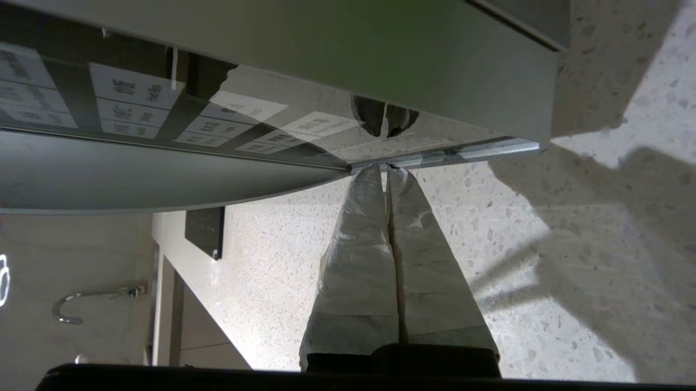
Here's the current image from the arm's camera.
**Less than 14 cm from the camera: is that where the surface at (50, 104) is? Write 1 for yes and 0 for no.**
1

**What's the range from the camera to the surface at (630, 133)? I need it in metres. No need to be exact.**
0.12 m

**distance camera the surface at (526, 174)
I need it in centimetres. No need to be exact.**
15 cm

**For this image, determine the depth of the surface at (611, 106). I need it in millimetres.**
121 mm

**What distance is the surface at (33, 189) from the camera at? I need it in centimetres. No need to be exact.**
12 cm

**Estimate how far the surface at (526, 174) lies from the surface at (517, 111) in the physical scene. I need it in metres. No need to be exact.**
0.06 m

